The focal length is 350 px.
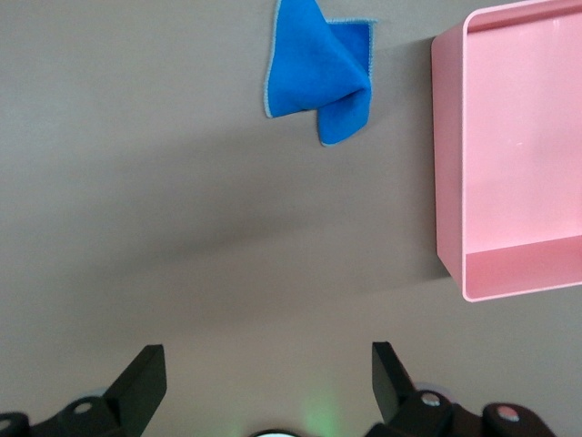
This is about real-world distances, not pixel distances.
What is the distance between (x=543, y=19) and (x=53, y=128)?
613 millimetres

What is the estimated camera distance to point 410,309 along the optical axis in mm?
555

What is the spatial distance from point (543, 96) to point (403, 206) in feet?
0.722

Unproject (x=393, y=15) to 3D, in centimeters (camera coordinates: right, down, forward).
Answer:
(11.9, -24.2, 41.3)

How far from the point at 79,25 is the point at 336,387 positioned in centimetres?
64.5

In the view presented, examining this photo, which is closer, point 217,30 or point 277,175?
point 217,30

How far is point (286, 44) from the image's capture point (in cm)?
41.3

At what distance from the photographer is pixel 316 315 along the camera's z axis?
0.556m

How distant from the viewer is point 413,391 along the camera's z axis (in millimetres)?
114

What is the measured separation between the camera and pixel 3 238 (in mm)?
499

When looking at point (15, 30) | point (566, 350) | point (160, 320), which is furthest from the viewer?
point (566, 350)

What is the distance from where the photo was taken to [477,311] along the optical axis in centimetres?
56.0

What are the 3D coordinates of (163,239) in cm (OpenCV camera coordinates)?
(-18.7, 2.9, 50.5)

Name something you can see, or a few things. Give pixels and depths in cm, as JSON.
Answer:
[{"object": "cloth", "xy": [318, 77], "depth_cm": 40.6}, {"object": "pink bin", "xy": [450, 182], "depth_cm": 42.2}]

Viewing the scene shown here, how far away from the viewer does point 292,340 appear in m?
0.573

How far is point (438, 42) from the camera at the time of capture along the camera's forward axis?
39.6 centimetres

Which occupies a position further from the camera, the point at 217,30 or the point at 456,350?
the point at 456,350

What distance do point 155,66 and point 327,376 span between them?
0.537 meters
